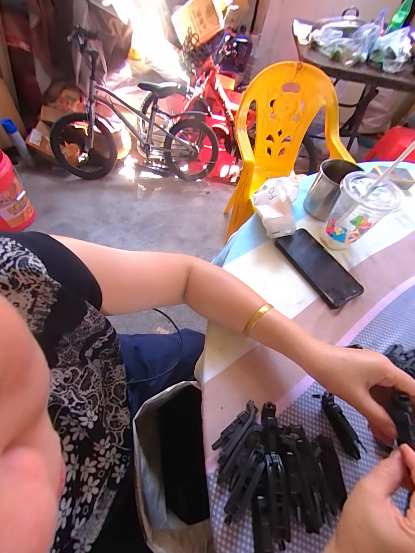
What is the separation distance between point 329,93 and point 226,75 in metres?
0.807

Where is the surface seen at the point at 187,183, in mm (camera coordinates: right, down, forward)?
(-145, -661, 1654)

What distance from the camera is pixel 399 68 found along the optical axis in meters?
1.200

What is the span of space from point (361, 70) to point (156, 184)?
1.289 meters

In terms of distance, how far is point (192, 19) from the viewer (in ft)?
4.055

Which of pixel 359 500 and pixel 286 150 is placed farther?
pixel 286 150

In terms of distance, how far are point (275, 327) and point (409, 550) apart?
0.191 metres

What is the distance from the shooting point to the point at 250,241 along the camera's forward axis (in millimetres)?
454

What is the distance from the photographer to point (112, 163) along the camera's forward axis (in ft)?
4.986

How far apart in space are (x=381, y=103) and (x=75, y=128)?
2.430m

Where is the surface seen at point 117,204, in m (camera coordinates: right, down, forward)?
(-0.577, -0.463, 1.486)

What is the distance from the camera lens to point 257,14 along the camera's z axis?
1.736 m

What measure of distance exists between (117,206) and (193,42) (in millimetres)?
988

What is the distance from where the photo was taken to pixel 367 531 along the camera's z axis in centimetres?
19.1

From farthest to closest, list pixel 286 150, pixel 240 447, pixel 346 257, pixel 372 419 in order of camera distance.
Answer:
1. pixel 286 150
2. pixel 346 257
3. pixel 240 447
4. pixel 372 419

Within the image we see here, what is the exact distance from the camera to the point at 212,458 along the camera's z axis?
27.6 centimetres

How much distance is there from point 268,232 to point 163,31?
5.422ft

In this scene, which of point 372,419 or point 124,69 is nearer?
point 372,419

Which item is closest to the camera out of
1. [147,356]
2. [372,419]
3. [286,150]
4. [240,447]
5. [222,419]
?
[372,419]

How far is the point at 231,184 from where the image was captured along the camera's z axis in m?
1.707

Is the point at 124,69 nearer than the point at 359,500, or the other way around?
the point at 359,500

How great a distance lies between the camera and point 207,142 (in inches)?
61.12

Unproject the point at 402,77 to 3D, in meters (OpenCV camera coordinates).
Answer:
(1.018, -1.040, 1.216)
